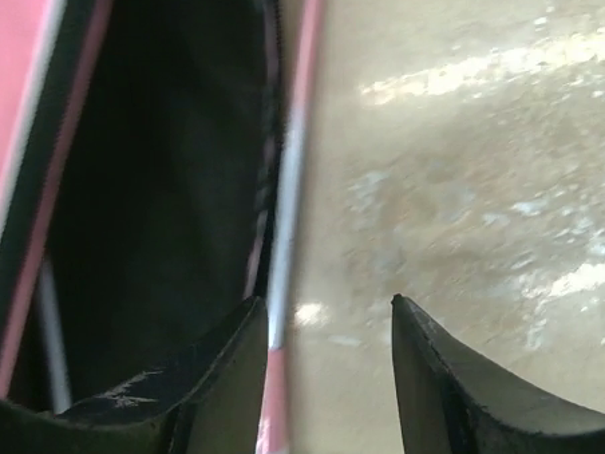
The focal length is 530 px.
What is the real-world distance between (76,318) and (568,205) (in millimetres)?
208

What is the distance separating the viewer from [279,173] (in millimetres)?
212

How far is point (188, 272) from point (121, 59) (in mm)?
90

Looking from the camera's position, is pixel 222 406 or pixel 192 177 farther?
pixel 192 177

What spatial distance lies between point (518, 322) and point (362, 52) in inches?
4.66

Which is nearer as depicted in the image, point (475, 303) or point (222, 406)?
point (222, 406)

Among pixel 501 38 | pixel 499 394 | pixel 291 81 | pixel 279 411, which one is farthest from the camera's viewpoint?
pixel 279 411

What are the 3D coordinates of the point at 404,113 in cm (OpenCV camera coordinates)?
(3.8, -4.2, 19.6)

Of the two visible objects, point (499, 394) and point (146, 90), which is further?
point (146, 90)

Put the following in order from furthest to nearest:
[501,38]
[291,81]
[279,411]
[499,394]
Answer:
[279,411]
[291,81]
[501,38]
[499,394]

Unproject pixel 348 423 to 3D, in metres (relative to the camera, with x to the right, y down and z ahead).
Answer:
(0.020, 0.085, 0.224)

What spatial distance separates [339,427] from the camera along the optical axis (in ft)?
0.740

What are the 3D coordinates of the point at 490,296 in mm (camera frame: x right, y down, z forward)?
(73, 27, 199)

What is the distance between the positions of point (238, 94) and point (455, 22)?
0.084 m

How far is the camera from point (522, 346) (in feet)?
0.653

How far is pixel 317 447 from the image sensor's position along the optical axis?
0.753 ft

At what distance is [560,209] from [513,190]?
18 mm

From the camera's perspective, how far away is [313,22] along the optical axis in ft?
0.652

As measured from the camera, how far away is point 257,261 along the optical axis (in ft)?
0.718

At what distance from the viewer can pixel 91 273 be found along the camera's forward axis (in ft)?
0.764

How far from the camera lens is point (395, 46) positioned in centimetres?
19.3

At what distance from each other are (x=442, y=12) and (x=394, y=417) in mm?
160

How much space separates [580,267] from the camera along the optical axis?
188mm
